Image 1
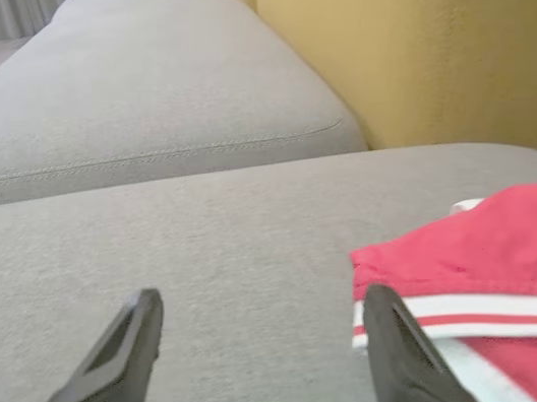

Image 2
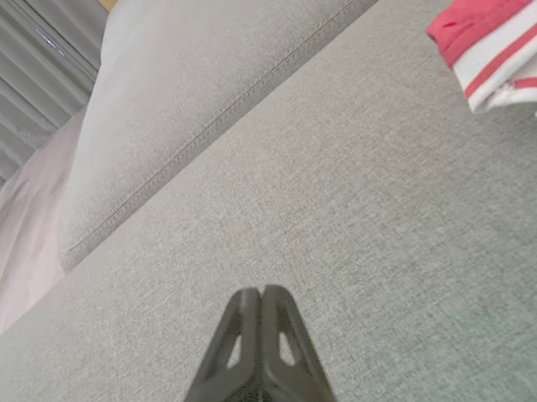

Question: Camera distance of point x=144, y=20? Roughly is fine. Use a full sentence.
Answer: The range from the camera to point x=144, y=20 is 117 cm.

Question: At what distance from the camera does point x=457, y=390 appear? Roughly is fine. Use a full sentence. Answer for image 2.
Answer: Along the camera's viewing axis, point x=457, y=390 is 14 cm out.

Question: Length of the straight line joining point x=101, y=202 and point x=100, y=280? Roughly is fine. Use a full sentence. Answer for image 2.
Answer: distance from point x=101, y=202 to point x=100, y=280 is roughly 29 cm

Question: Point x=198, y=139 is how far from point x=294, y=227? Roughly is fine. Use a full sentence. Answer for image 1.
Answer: Point x=294, y=227 and point x=198, y=139 sit about 28 cm from each other.

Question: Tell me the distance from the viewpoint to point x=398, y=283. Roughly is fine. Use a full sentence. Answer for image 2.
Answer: The range from the camera to point x=398, y=283 is 17 cm.

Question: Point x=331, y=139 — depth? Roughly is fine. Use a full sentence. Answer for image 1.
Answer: Point x=331, y=139 sits 58 cm from the camera.

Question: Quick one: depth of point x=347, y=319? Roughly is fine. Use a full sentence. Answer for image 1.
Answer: Relative to the camera, point x=347, y=319 sits at a depth of 22 cm.

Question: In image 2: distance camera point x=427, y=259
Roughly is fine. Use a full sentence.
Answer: The z-distance from the camera to point x=427, y=259 is 17 cm.

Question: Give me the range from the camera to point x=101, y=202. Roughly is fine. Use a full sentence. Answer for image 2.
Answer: Seen from the camera, point x=101, y=202 lies at a depth of 60 cm.

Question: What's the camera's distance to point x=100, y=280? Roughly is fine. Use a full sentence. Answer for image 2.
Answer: The camera is separated from point x=100, y=280 by 33 cm.

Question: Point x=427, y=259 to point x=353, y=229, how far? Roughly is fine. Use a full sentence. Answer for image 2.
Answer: Taking depth into account, point x=427, y=259 and point x=353, y=229 are 4 cm apart.

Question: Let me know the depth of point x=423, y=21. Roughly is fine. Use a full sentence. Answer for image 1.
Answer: Point x=423, y=21 appears at a camera distance of 52 cm.

